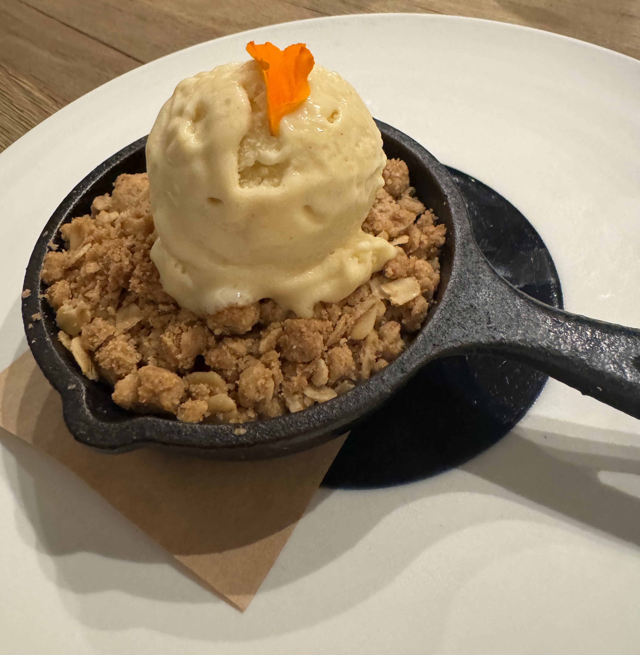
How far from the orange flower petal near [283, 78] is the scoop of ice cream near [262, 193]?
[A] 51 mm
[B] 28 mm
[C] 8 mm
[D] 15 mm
B
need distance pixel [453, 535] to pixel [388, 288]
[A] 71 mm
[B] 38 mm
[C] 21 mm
A
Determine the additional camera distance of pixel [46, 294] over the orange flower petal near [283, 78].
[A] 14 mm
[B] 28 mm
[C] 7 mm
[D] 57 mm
B
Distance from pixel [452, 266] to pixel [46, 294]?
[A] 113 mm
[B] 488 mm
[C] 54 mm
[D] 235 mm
A
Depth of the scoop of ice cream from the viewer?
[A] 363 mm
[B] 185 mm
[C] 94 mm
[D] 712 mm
B
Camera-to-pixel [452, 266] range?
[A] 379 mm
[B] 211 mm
B
